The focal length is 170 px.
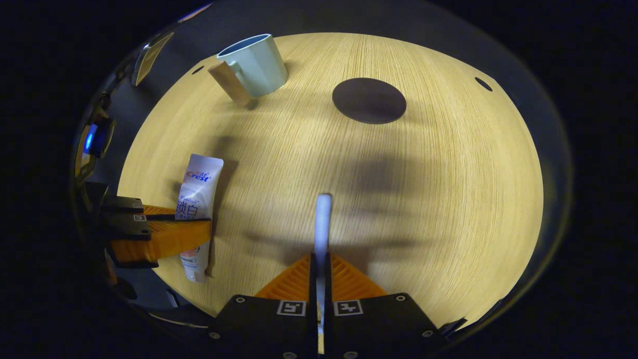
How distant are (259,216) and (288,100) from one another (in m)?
0.15

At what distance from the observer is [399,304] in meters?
0.06

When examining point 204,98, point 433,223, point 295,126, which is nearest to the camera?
point 433,223

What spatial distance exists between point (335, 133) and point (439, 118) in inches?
5.15

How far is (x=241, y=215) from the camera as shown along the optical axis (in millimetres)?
151

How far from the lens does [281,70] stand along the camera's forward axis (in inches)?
6.97

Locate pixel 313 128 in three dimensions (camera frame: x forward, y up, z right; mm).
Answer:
(168, 58, -5)

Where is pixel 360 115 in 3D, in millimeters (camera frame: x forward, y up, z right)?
(165, 75, 42)

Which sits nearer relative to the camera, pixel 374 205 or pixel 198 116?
pixel 374 205

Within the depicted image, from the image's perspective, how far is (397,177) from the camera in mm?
144

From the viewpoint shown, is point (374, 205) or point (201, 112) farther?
point (201, 112)

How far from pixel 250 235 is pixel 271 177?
0.07 meters

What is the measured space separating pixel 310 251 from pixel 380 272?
66mm

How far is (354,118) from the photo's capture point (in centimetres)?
16.5

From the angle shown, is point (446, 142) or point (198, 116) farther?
point (198, 116)

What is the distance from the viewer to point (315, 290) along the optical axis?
0.271 feet

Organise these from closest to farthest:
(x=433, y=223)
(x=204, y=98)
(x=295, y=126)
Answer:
(x=433, y=223), (x=295, y=126), (x=204, y=98)

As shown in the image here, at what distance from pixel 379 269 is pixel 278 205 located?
111 mm

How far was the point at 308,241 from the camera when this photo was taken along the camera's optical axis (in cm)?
13.8

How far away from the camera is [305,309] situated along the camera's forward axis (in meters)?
0.06

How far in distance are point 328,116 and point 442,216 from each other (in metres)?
0.16

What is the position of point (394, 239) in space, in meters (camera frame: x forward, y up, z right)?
(0.129, -0.057, 0.065)

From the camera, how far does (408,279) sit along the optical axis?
116 mm
